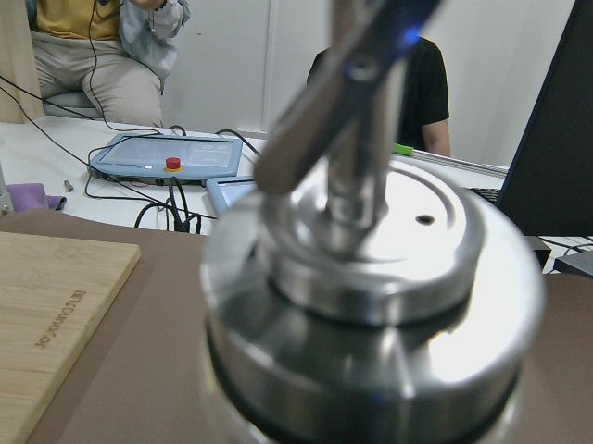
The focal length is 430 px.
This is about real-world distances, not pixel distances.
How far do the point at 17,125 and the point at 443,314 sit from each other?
4.164 ft

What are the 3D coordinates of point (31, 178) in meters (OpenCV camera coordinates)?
(-0.525, -0.084, 0.842)

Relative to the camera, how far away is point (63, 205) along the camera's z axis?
73.7cm

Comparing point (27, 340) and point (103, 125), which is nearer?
point (27, 340)

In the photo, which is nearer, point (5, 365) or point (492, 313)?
point (492, 313)

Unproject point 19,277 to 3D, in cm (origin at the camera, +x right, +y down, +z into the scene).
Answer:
(-25.5, 5.3, 39.2)

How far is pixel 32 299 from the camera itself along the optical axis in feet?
1.215

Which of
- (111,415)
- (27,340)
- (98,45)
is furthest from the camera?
(98,45)

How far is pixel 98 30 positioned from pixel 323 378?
1.626 metres

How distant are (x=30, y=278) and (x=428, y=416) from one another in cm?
40.1

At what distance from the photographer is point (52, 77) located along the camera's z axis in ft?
4.623

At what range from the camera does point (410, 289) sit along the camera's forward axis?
105 mm

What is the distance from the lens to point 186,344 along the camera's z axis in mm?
365

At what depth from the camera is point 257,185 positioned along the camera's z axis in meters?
0.114

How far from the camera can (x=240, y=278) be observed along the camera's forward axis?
12.6cm

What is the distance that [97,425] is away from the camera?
0.960 feet

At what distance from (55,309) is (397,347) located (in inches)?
13.64

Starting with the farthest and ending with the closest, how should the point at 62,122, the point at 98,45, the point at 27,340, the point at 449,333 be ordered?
the point at 98,45, the point at 62,122, the point at 27,340, the point at 449,333

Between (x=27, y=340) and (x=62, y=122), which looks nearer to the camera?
(x=27, y=340)

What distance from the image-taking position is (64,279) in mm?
398

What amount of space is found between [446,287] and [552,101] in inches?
17.13

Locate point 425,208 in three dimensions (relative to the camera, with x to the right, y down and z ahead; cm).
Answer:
(3.8, -0.4, 12.7)

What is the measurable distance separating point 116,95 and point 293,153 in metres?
1.354
